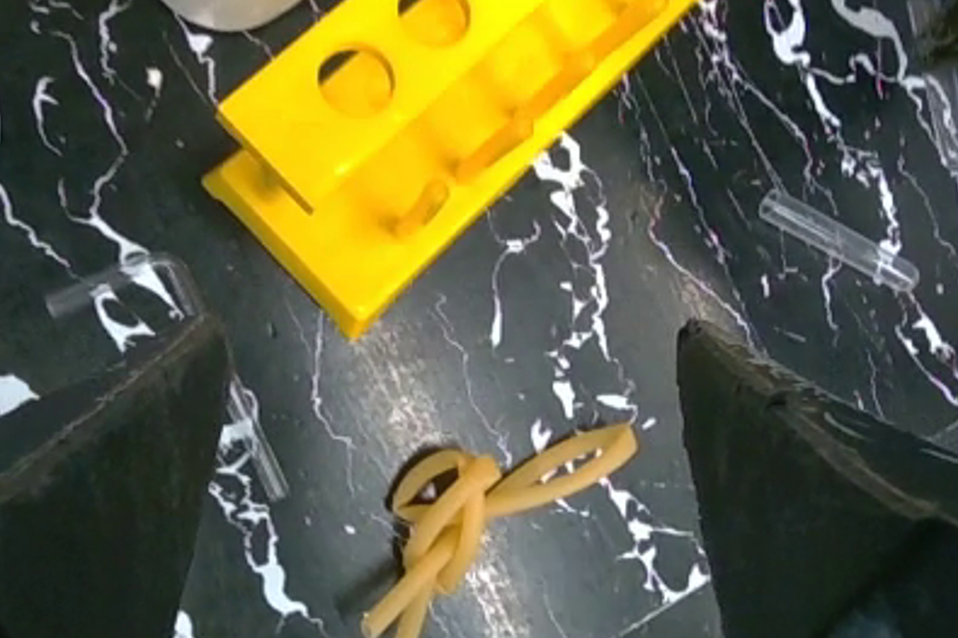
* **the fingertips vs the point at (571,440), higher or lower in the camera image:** Higher.
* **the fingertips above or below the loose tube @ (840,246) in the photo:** Below.
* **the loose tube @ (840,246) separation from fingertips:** 30cm.
